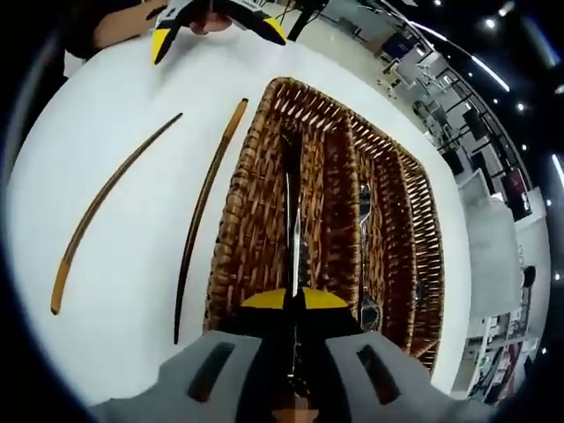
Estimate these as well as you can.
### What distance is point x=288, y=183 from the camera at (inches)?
6.3

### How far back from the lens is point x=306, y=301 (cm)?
9.1

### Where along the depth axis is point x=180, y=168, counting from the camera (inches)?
5.1

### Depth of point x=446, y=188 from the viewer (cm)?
44.5

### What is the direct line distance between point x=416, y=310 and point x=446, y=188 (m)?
0.468

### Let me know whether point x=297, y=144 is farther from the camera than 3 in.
yes

